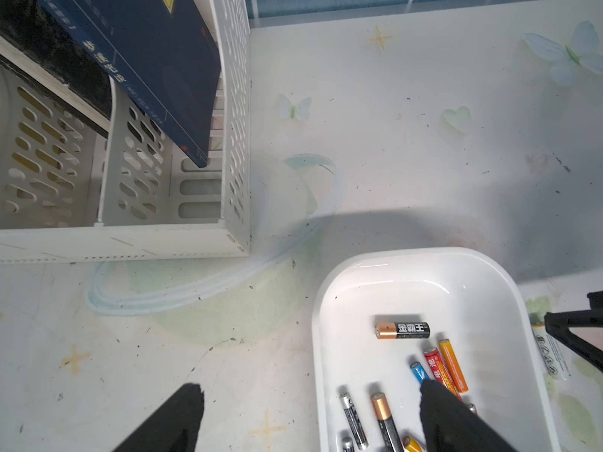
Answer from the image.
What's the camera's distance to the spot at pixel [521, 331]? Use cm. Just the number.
18.1

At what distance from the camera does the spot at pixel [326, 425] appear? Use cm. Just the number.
16.4

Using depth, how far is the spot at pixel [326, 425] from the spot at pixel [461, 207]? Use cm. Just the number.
24.0

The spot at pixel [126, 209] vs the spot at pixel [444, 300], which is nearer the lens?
spot at pixel [126, 209]

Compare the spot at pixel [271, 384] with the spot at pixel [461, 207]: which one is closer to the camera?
spot at pixel [271, 384]

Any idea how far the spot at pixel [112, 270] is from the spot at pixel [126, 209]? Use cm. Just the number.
9.2

